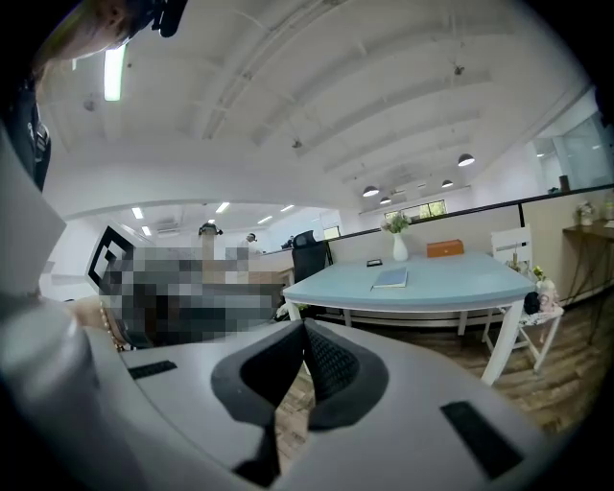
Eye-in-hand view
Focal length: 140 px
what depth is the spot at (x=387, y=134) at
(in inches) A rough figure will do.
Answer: Somewhere near 122 inches.
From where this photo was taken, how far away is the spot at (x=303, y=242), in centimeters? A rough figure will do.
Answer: Somewhere near 158 centimeters.
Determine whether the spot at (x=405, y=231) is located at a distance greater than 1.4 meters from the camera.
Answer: nope
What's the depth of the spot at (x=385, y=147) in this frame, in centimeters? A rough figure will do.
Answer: Approximately 354 centimeters.
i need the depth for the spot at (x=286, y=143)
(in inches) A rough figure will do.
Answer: About 122 inches.
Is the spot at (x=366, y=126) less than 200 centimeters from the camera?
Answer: nope
